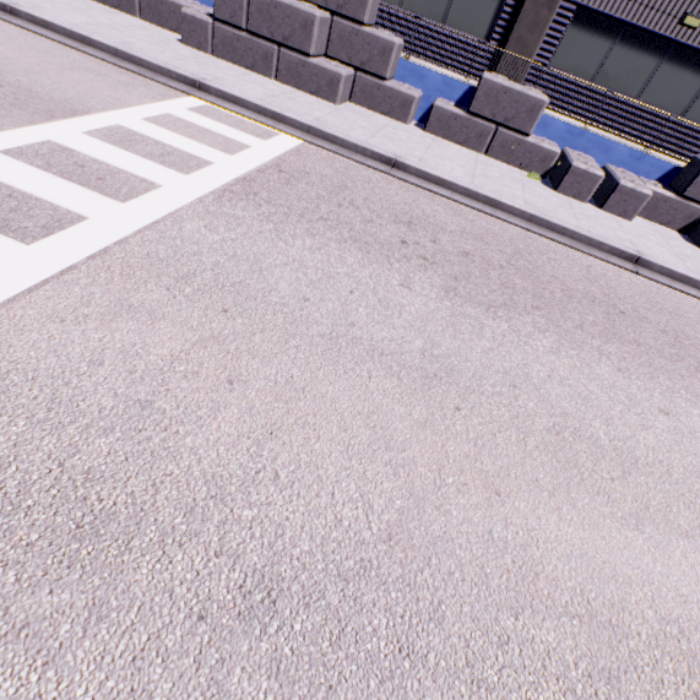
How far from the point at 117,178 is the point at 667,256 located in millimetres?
11672

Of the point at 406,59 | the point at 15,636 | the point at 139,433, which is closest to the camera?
the point at 15,636

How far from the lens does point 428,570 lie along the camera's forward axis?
9.37 ft

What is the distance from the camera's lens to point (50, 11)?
401 inches

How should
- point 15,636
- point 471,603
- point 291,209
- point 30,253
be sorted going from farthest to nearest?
1. point 291,209
2. point 30,253
3. point 471,603
4. point 15,636

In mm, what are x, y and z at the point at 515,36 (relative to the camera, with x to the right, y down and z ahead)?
(5054, -9560, 11971)

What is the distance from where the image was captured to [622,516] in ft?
12.1

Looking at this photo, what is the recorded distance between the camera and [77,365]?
3.31 meters

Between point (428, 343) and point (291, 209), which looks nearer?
point (428, 343)

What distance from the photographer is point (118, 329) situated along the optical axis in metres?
3.71

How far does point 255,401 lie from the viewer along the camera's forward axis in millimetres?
3528

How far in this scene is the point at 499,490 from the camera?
3531 millimetres

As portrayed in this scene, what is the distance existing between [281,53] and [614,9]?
9.58m

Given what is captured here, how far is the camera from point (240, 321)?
4220 millimetres

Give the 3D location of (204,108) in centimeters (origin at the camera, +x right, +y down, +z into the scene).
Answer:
(-325, -539, 885)

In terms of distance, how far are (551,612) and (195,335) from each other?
12.5ft

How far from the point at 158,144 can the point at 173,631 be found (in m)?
7.32

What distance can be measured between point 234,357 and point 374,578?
2.28 meters

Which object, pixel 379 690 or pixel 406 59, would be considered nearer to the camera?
pixel 379 690

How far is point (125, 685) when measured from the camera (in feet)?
6.66

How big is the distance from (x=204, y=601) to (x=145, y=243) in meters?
4.00

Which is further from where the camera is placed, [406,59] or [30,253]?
[406,59]

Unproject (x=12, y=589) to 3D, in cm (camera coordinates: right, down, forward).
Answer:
(-187, 133, 219)
